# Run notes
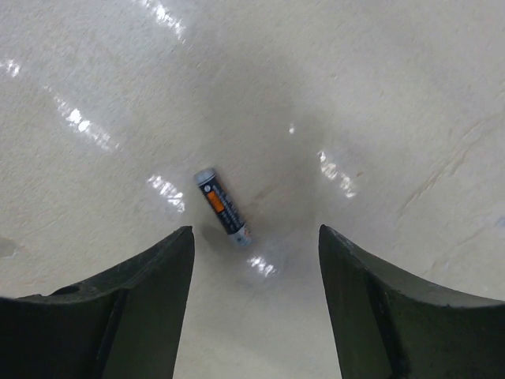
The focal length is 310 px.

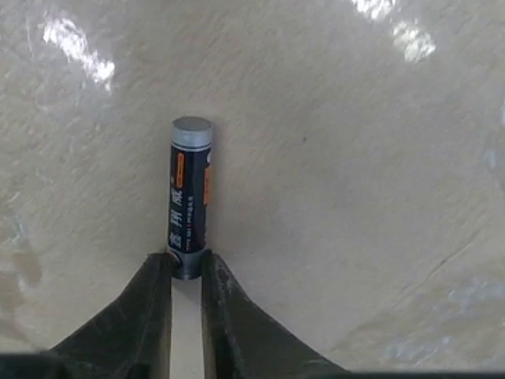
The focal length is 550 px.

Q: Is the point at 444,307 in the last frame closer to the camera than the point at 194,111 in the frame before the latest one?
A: No
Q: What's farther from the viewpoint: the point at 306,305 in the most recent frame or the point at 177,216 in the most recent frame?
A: The point at 306,305 in the most recent frame
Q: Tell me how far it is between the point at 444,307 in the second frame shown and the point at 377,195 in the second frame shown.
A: Approx. 45 millimetres
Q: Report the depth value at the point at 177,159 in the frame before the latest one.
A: Approx. 151 millimetres
